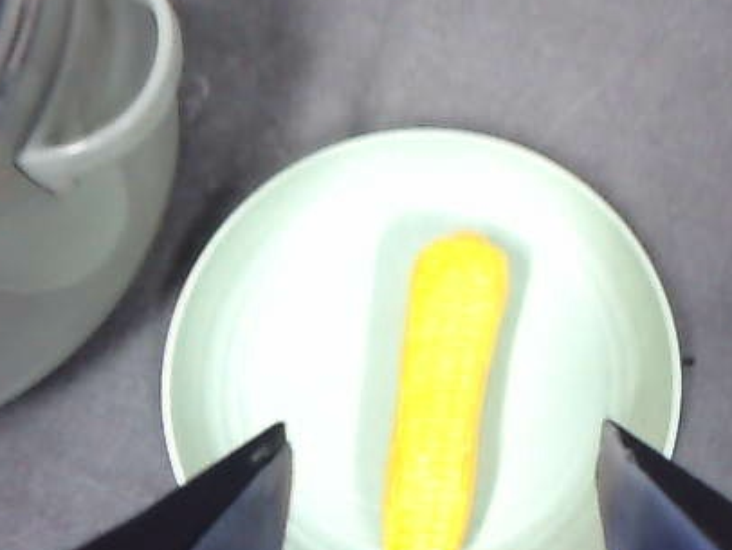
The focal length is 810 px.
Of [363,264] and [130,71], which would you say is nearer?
[130,71]

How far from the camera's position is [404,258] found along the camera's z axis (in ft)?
1.152

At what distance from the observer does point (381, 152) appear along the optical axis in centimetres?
34.6

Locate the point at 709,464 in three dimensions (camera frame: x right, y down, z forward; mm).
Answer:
(139, 77, 318)

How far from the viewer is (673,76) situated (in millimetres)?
369

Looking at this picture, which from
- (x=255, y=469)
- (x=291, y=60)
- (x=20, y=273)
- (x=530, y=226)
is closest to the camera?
(x=255, y=469)

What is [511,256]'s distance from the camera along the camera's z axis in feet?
1.133

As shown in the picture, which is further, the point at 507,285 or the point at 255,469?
the point at 507,285

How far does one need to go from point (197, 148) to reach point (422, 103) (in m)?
0.105

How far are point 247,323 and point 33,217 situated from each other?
0.105 metres

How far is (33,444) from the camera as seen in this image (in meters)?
0.351

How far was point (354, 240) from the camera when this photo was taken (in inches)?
13.90

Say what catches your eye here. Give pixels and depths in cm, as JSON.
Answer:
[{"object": "plate", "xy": [253, 343], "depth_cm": 34.5}, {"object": "steamer side handle", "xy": [168, 51], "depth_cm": 25.3}, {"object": "corn", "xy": [442, 397], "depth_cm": 29.7}]

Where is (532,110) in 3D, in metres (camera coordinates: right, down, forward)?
(0.077, -0.076, 0.371)

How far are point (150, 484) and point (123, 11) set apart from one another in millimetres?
183

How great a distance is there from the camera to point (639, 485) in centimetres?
10.7

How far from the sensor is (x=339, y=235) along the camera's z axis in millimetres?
353

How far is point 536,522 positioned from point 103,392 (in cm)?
18.7
